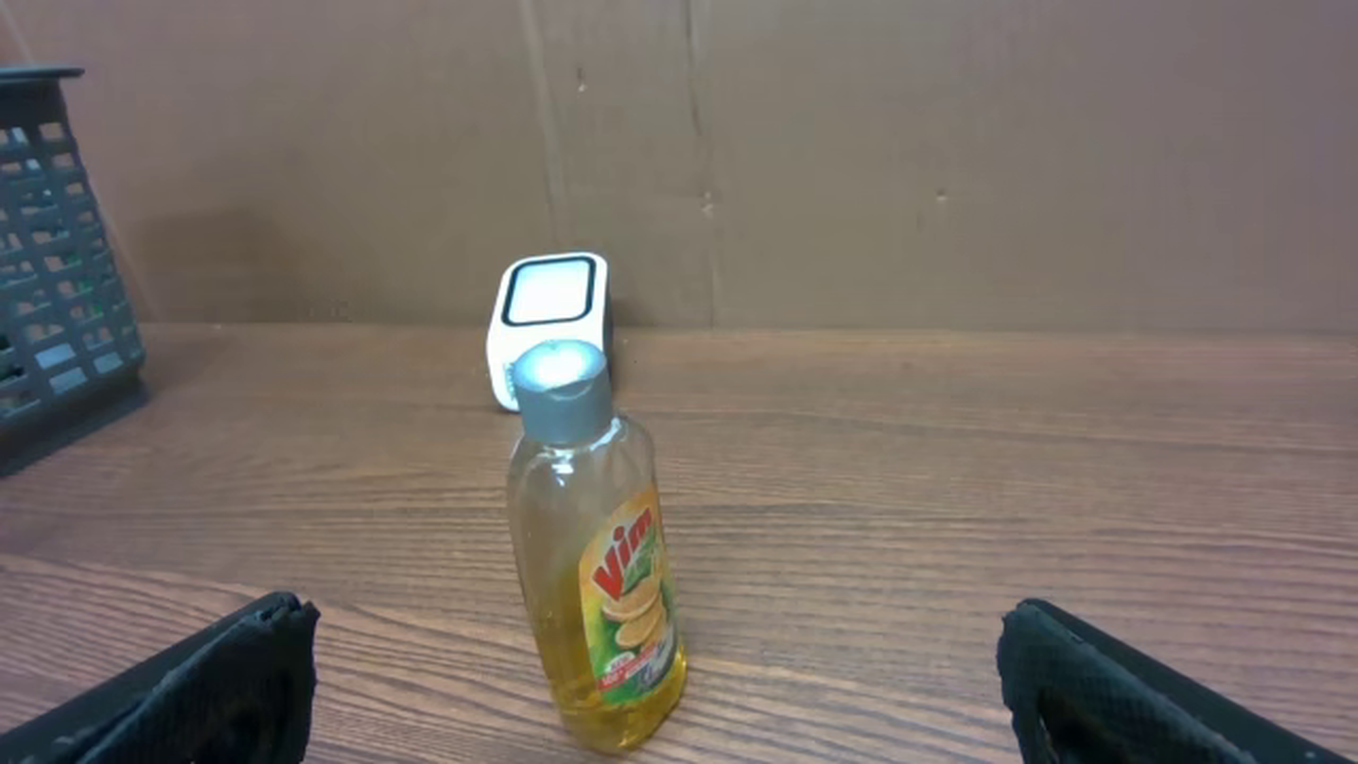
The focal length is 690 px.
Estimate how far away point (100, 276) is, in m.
0.575
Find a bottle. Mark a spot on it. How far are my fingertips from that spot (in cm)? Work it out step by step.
Where the fingertips would meet: at (671, 632), depth ≈ 9.5 cm
Bottle: at (597, 582), depth ≈ 23.3 cm
Forward = object depth − fingertip depth = 23.3 − 9.5 = 13.8 cm
Right of the fingertips ≈ -2.5 cm
Down from the fingertips ≈ 3.4 cm
Distance = √(forward² + right² + down²) = √(13.8² + (-2.5)² + 3.4²) = 14.4 cm
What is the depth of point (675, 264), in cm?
63.3
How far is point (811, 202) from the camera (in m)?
0.573
